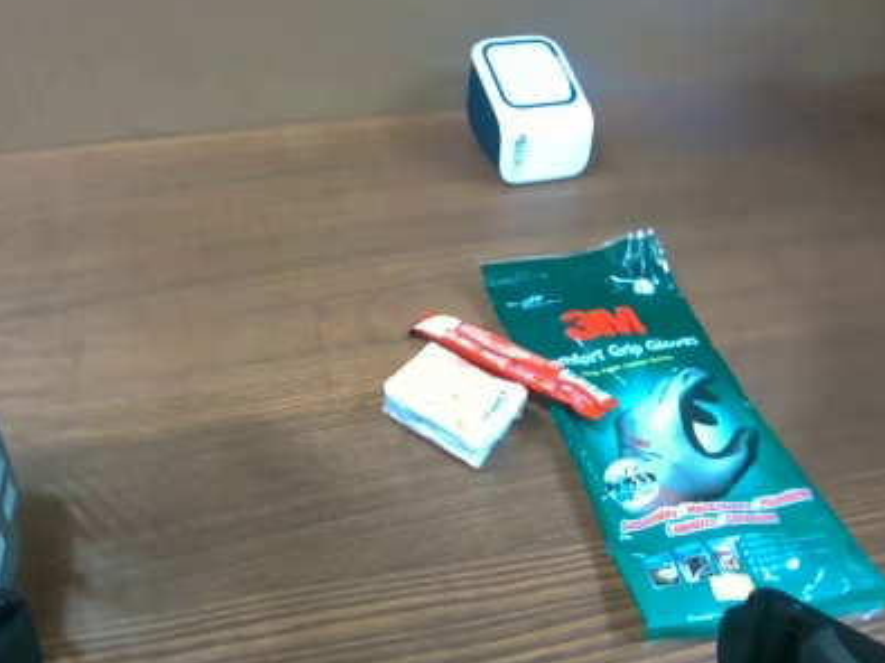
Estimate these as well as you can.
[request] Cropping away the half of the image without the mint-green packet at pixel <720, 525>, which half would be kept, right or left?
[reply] right
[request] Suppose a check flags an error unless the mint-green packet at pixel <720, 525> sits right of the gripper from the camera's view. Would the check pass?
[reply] yes
